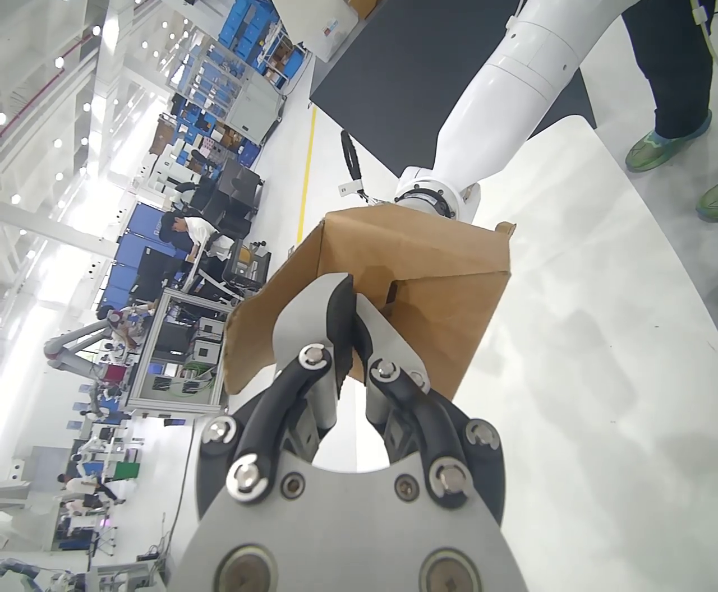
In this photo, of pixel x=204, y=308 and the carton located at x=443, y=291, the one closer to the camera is the carton located at x=443, y=291.
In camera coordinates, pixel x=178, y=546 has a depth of 2.84 m.
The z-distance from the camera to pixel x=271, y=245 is 3.34 m.
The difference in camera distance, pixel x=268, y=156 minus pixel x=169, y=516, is 1.76 m.
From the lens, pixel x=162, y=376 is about 2.65 m away.
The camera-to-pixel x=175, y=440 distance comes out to 3.84 m.
